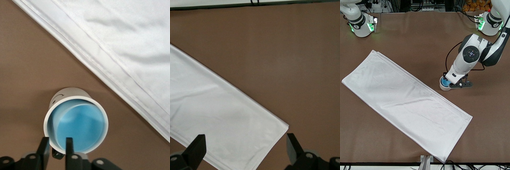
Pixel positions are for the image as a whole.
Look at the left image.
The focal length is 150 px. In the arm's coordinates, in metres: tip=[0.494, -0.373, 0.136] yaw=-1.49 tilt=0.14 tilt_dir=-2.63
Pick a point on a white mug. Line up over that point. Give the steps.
White mug: pixel (66, 93)
Where the gripper would land: (57, 127)
Gap right in the picture ≈ 0.016 m
Gap up in the picture ≈ 0.045 m
Picture right, in the arm's axes = (cos(yaw), sin(yaw)) = (cos(-1.49), sin(-1.49)) = (0.081, -0.997)
Picture up, in the arm's axes = (-sin(yaw), cos(yaw)) = (0.997, 0.081)
Move = gap right × picture right + gap up × picture up = 0.016 × (0.081, -0.997) + 0.045 × (0.997, 0.081) = (0.046, -0.012) m
Goal = tip + move = (0.494, -0.373) + (0.046, -0.012) = (0.540, -0.385) m
Distance to move = √(0.046² + (-0.012)²) = 0.048 m
Lined up to begin with (within 0.02 m)? 0.048 ≥ 0.02, so no
